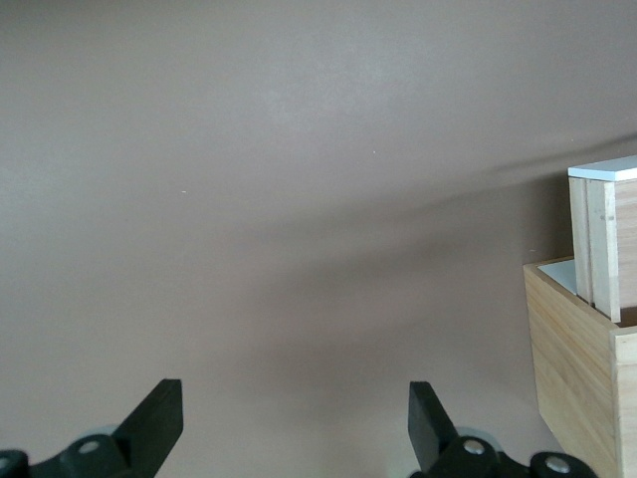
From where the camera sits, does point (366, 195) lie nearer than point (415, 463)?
yes
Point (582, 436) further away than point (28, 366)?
no
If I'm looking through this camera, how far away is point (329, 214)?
I'd say 55.0 centimetres.
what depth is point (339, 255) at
Its depth is about 56.6 centimetres.
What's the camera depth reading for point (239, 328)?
Estimated at 60.4 centimetres.
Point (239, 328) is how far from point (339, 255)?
About 19.7 centimetres.
